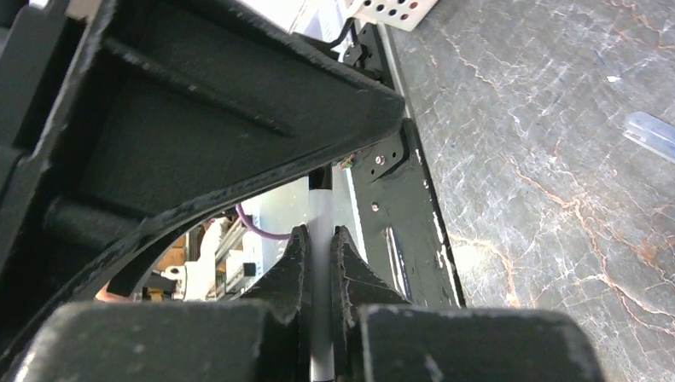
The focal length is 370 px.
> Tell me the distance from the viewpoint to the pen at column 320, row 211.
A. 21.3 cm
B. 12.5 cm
B. 12.5 cm
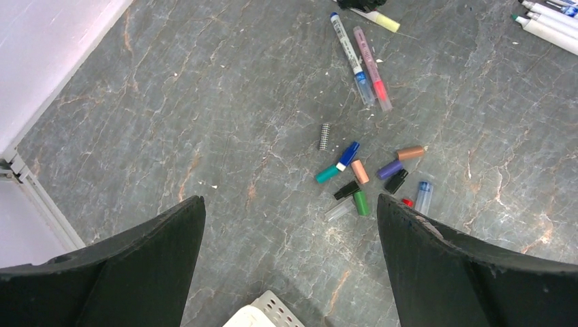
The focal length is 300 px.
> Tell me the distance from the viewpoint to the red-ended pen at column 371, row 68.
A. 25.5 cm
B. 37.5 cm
B. 37.5 cm
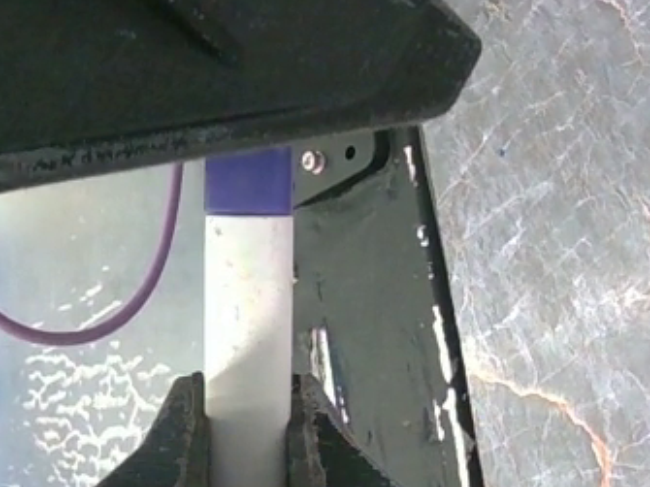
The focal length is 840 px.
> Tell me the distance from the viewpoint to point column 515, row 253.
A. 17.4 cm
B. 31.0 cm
B. 31.0 cm
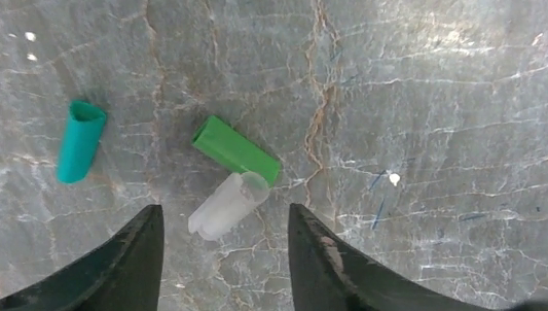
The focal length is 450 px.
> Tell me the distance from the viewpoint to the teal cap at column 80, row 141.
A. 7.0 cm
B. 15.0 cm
B. 15.0 cm
